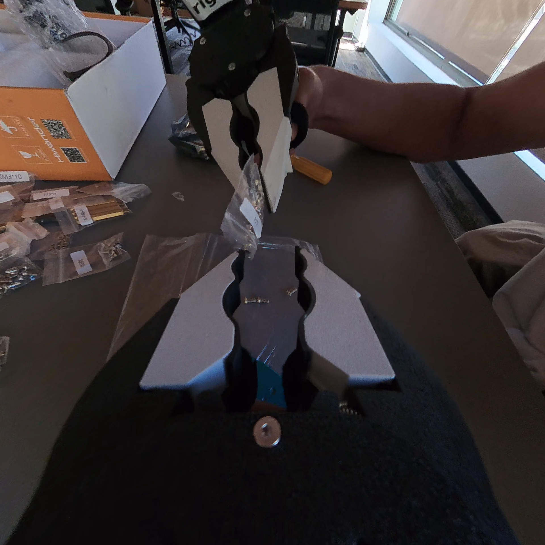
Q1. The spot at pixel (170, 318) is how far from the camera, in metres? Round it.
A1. The depth is 0.08 metres.

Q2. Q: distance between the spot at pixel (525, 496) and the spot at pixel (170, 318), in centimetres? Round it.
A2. About 23 centimetres, straight-line.

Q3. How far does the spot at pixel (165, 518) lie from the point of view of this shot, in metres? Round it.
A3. It's about 0.04 metres away.

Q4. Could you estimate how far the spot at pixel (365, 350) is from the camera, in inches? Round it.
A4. Looks like 3 inches.

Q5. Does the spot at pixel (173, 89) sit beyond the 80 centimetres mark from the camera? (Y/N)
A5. N.

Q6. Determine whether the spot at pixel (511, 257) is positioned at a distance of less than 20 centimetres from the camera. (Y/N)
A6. N.

